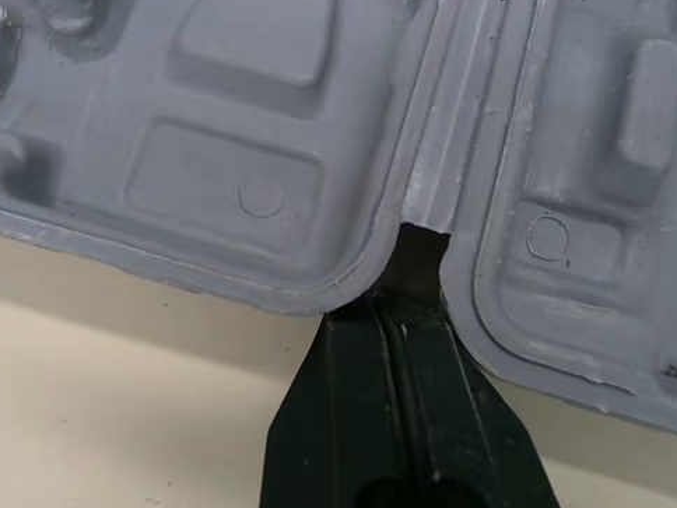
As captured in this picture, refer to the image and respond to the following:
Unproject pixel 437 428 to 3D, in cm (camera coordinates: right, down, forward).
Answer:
(1.1, 1.9, 6.1)

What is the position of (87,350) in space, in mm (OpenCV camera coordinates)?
(-46, 18, 99)

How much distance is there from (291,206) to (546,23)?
0.05 m

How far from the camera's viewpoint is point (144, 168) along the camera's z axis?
0.317 ft

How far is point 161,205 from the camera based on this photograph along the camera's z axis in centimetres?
9.5

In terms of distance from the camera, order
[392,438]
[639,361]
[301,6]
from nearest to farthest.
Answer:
[392,438]
[639,361]
[301,6]

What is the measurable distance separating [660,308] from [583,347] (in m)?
0.03

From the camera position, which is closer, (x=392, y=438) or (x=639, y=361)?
(x=392, y=438)

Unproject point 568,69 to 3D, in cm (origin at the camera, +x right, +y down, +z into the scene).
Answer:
(4.2, -3.4, 10.1)

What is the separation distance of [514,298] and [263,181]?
46 millimetres

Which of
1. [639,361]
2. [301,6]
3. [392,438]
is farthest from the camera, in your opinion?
[301,6]

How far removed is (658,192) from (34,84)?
4.55 inches

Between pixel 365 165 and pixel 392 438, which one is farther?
pixel 365 165

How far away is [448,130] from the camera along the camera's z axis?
88 millimetres

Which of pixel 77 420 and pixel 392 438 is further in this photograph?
pixel 77 420

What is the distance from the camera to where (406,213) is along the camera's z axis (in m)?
0.08

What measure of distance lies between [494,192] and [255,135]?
43 millimetres

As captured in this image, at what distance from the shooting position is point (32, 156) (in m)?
0.09

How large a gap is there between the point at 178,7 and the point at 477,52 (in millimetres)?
55

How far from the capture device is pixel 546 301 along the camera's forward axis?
0.276 feet

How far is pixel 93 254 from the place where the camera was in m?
0.09

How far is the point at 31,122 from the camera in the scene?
9.7 centimetres

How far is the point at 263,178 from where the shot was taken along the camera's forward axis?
9.7 cm
